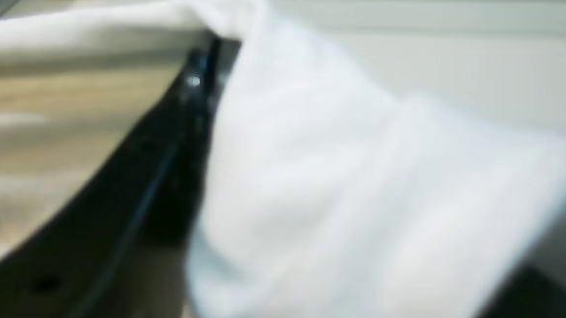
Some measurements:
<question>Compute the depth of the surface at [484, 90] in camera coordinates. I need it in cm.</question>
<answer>That's 46.5 cm.</answer>
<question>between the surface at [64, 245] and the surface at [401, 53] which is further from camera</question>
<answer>The surface at [401, 53] is farther.</answer>
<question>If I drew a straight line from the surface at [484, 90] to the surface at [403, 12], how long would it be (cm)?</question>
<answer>Around 14.1 cm, point to point.</answer>
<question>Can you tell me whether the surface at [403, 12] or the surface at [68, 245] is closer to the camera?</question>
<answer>It looks like the surface at [68, 245] is nearer.</answer>
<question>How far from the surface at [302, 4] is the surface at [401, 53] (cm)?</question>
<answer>~13.9 cm</answer>
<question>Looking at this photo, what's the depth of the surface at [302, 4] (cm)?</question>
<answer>The surface at [302, 4] sits about 58.6 cm away.</answer>
